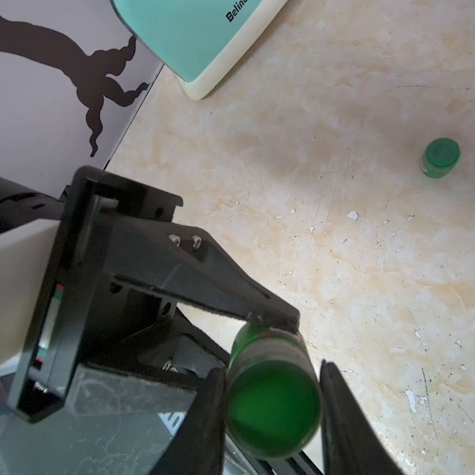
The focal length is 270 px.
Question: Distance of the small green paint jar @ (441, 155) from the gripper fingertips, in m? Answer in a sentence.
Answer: The gap between the jaw tips and the small green paint jar @ (441, 155) is about 0.292 meters.

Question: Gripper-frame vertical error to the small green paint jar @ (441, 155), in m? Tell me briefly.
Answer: The gripper should go 0.026 meters up.

